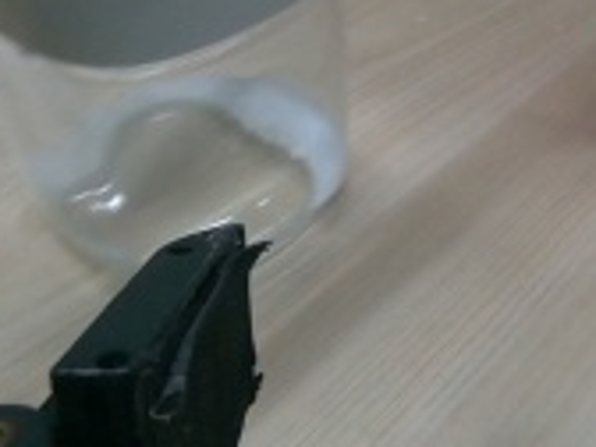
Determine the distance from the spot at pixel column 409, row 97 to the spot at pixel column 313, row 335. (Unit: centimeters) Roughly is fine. They're about 10 cm apart.
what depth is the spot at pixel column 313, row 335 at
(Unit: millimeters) Around 183 mm.
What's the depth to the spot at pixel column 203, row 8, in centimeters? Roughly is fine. Its depth is about 14 cm.
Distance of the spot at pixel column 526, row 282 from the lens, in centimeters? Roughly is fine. I'd say 19 cm.
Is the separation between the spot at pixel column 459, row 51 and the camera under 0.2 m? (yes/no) no
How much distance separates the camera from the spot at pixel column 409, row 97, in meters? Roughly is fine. 0.25 m.
